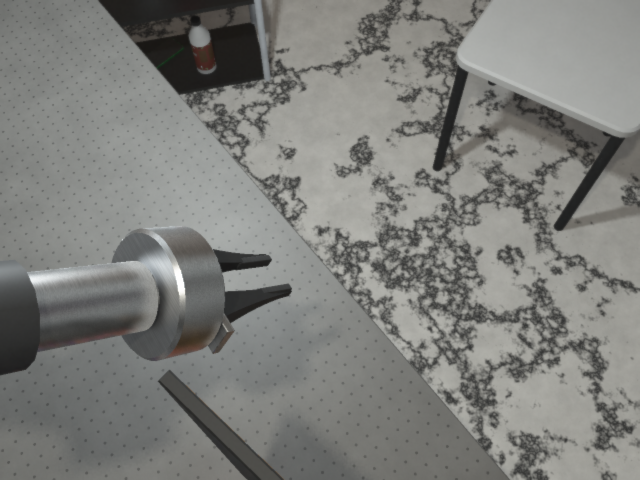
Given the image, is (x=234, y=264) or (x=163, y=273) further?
(x=234, y=264)

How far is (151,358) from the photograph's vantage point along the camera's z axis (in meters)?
0.384

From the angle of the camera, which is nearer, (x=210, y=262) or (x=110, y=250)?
(x=210, y=262)

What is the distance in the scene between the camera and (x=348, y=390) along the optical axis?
2.558ft

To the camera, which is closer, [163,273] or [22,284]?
[22,284]

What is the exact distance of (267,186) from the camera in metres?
1.863

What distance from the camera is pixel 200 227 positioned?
2.910 feet

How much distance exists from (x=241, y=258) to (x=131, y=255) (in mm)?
88

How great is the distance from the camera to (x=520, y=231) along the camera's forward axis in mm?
1783

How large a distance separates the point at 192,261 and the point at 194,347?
0.055 metres

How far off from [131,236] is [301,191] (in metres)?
1.473

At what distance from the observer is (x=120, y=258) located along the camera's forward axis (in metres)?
0.398

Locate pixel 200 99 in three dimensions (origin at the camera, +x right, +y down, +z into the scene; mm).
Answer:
(-377, -443, 2016)

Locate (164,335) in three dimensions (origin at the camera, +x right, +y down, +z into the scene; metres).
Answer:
(-0.090, 0.056, 0.372)

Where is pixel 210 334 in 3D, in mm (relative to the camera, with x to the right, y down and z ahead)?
(-66, 57, 384)

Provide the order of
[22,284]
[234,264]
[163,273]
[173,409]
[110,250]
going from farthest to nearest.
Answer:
[110,250]
[173,409]
[234,264]
[163,273]
[22,284]

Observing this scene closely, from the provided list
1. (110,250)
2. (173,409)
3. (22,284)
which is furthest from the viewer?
(110,250)

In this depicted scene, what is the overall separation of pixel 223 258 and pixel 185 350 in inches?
3.18

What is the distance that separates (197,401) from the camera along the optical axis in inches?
12.32

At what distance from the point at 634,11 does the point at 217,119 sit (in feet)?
3.850

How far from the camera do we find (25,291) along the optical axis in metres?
0.308

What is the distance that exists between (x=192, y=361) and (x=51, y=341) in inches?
18.99

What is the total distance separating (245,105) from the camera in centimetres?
200.2
